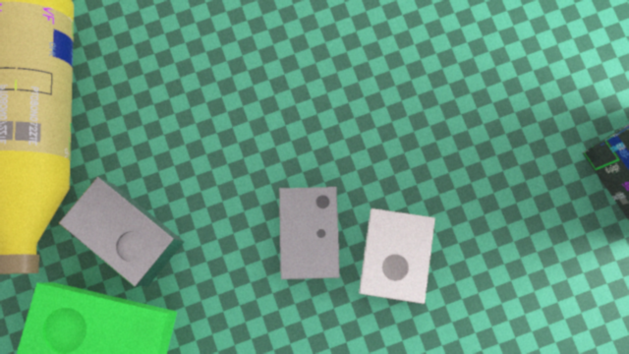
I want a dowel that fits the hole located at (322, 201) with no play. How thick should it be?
1.1 centimeters
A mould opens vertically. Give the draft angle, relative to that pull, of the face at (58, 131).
18 deg
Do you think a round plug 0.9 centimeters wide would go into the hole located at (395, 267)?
yes
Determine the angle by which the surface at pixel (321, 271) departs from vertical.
89 deg
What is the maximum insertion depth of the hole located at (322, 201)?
0.8 centimeters
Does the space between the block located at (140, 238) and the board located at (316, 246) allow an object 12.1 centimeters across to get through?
no
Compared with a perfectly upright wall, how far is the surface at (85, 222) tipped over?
90 deg
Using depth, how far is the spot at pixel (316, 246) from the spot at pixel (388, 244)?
5.3 centimeters
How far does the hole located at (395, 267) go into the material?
1.2 centimeters
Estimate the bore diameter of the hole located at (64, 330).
3.2 centimeters
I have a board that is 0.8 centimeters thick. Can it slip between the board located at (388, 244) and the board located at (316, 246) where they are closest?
yes
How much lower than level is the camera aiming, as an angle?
81 deg
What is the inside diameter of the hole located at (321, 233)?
0.7 centimeters
